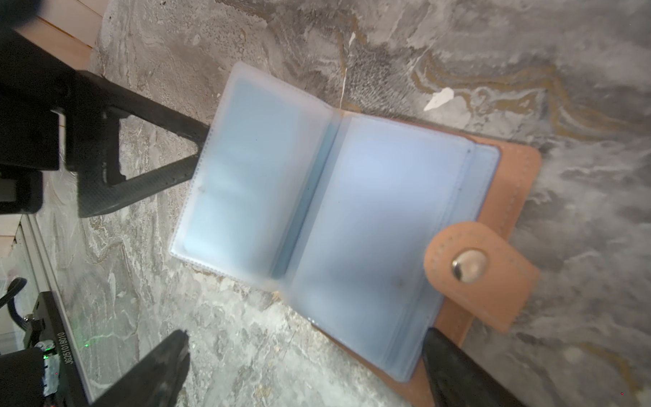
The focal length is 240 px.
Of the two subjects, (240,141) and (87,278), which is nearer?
(240,141)

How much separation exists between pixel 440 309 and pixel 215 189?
106 mm

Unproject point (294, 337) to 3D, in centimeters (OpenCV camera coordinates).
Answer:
(-1.7, 6.9, 13.1)

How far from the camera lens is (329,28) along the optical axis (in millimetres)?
150

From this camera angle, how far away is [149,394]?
6.8cm

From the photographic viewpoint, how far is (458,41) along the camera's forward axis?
0.384ft

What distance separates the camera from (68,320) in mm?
256

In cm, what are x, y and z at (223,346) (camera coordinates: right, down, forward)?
(-6.6, 8.7, 15.2)

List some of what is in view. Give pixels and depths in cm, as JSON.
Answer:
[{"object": "grey marble tabletop", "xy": [537, 49], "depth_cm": 10.4}]

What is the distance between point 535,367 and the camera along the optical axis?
9.1 centimetres

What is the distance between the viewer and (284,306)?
137mm

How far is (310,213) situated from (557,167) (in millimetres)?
100

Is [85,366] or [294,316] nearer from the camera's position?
[294,316]

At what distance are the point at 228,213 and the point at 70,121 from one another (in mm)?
81

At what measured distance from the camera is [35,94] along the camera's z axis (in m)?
0.089

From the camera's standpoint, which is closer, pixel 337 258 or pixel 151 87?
pixel 337 258

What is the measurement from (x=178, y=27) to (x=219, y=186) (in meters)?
0.221

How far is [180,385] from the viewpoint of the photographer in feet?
0.280
